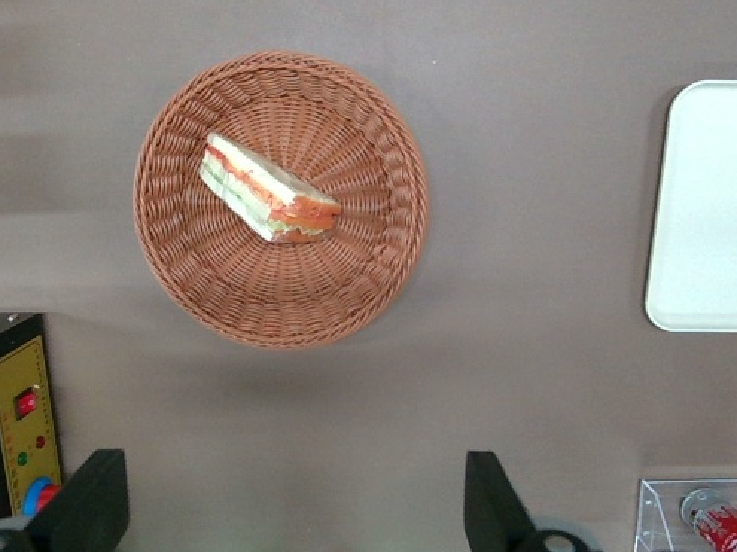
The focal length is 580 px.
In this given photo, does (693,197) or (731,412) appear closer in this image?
(693,197)

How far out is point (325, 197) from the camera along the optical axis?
1.829ft

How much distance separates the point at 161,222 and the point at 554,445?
0.51 meters

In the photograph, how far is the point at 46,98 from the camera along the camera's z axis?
0.59m

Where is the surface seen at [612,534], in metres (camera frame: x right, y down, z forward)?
(0.297, 0.315, 0.713)

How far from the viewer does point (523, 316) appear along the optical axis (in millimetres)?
653

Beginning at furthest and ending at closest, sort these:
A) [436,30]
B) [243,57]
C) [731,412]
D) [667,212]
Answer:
[731,412]
[667,212]
[436,30]
[243,57]

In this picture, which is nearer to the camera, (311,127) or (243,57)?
(243,57)

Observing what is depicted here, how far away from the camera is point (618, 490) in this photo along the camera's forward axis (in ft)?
2.30

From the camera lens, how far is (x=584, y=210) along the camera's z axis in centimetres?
62.9

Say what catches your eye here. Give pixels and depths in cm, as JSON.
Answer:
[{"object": "sandwich", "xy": [268, 188], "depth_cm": 50.6}, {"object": "basket", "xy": [183, 261], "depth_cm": 60.5}]

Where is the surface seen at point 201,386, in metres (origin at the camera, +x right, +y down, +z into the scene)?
(-0.195, 0.128, 0.665)

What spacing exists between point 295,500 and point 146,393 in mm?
221

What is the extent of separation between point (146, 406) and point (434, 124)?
1.507 ft

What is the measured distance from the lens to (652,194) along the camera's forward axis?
626mm

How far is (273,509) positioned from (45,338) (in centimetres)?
33.8

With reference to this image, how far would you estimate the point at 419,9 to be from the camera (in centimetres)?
58.2

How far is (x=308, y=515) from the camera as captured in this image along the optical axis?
703 millimetres
